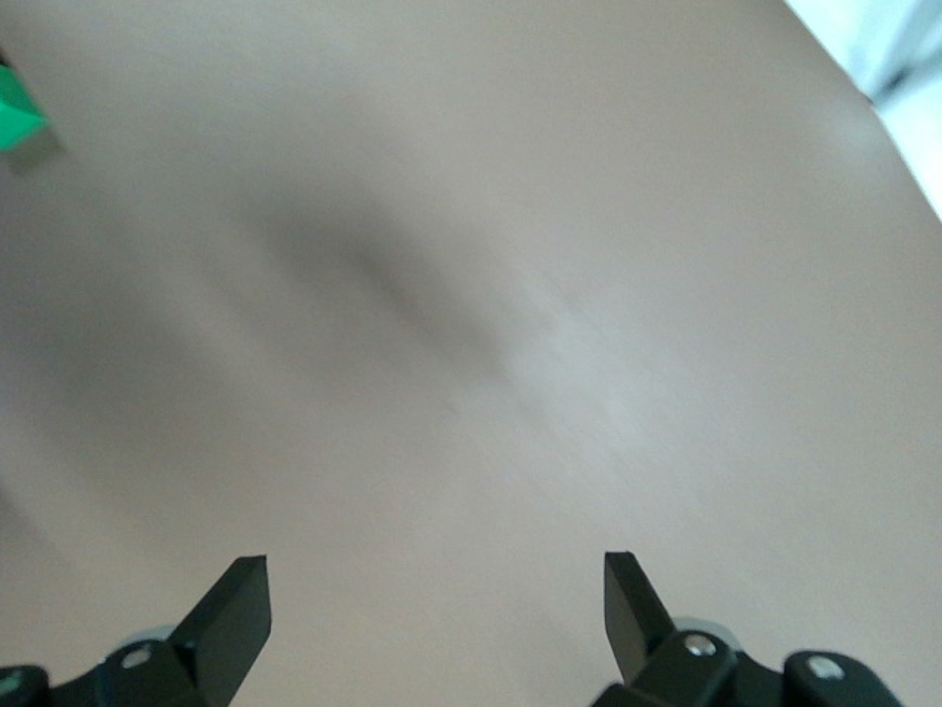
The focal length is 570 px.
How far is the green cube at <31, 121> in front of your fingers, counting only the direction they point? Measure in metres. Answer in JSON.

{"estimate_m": 0.198}

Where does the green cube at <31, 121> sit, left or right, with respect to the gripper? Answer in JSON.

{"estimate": "left"}

